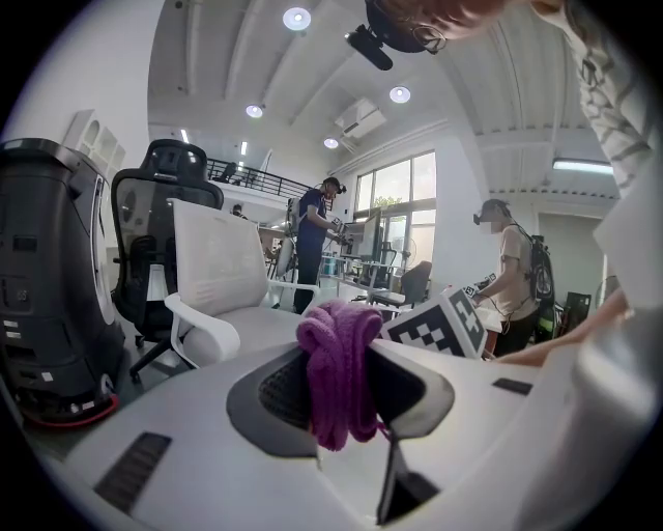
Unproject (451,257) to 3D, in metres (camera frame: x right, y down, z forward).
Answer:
(2.813, -0.160, 3.245)

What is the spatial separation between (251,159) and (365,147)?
419.9 cm

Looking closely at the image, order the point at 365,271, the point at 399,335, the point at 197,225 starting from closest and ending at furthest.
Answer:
the point at 399,335 < the point at 197,225 < the point at 365,271

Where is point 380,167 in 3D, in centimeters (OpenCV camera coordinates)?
(172.7, -356.4, 510.1)

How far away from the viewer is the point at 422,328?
115 millimetres

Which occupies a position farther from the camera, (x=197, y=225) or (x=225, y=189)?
(x=225, y=189)

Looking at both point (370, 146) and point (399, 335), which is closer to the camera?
point (399, 335)

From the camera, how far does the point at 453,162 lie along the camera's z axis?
9.832 ft

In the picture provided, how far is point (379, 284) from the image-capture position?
2.230 meters

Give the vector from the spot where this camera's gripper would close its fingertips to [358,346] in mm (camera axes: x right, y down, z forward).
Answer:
(6, -9, -31)

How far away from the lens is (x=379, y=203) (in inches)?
206.69

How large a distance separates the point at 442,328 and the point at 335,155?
24.652ft

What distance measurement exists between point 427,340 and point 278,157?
6865mm

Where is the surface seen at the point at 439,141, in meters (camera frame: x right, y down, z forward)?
(2.927, -3.396, 3.166)

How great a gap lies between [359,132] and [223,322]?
20.139 feet

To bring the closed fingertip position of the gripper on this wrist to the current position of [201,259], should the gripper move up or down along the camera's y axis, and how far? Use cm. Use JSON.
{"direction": "up", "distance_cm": 7.0}

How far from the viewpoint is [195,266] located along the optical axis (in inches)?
16.71

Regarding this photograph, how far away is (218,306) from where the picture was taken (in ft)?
1.756

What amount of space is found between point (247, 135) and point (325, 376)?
6959mm

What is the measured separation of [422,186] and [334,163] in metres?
3.870

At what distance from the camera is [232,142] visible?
13.589ft

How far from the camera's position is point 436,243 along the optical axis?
354.7cm

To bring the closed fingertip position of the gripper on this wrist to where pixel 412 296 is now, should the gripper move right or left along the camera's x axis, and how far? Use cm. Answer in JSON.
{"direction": "right", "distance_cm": 72.5}

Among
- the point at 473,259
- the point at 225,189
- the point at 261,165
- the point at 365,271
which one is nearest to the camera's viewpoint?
the point at 365,271

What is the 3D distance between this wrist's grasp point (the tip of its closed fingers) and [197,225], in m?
0.639

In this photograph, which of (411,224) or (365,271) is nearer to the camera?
(365,271)

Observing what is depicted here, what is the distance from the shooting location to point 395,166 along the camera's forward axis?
4.684m
